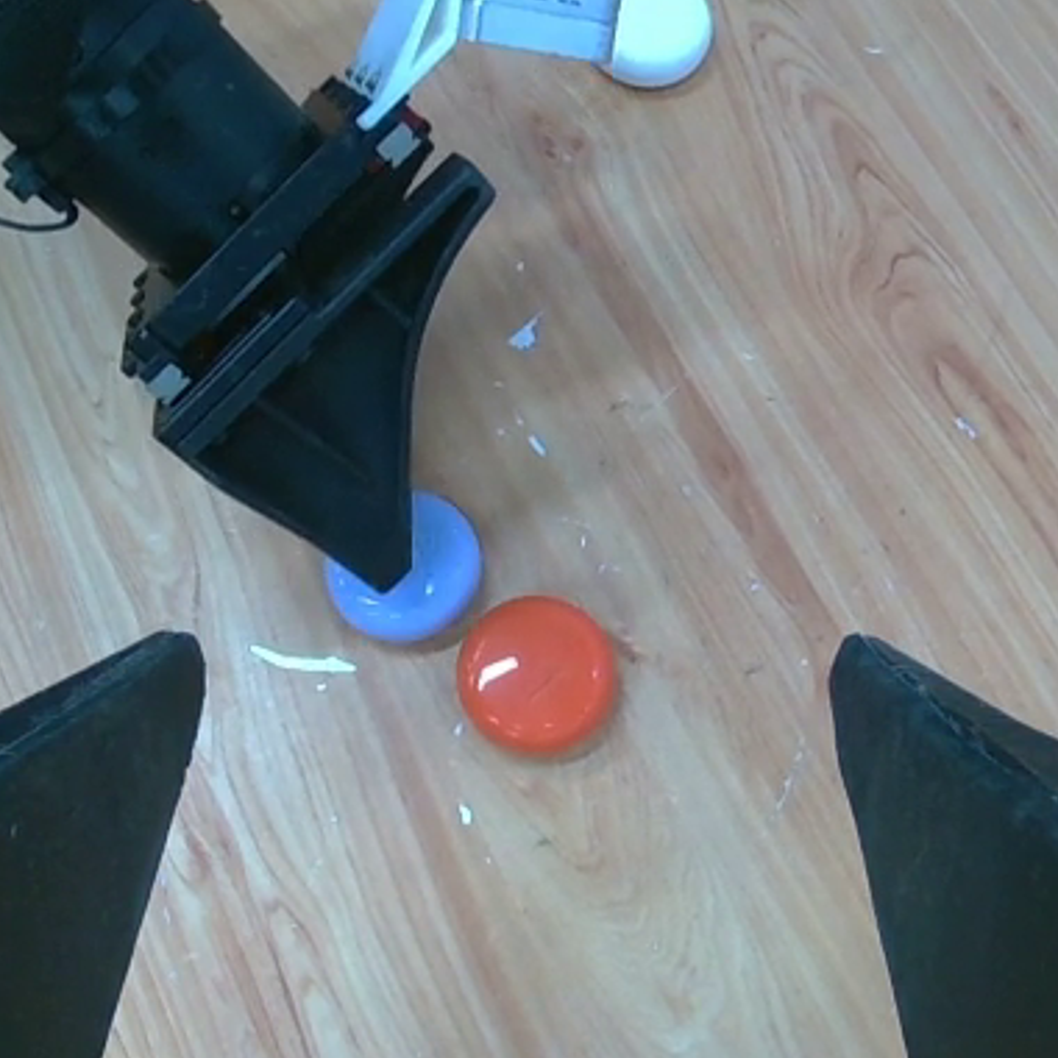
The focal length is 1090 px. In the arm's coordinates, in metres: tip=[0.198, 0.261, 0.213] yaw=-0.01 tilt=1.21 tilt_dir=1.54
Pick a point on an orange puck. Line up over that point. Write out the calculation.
Orange puck: pixel (533, 666)
Spot straight below the gripper: (504, 800)
Gap right in the image: about 0.009 m
Gap up in the image: about 0.038 m
Image right, in the arm's axes = (cos(yaw), sin(yaw)) = (cos(-0.01), sin(-0.01)) = (1.000, -0.010)
Image up, in the arm's axes = (-sin(yaw), cos(yaw)) = (0.010, 1.000)
Move = gap right * image right + gap up * image up = 0.009 * (1.000, -0.010) + 0.038 * (0.010, 1.000) = (0.009, 0.038) m
Target = tip + move = (0.198, 0.261) + (0.009, 0.038) = (0.207, 0.299) m
Distance to move = sqrt(0.009^2 + 0.038^2) = 0.039 m
Lined up already (within 0.02 m)? 0.039 >= 0.02, so no
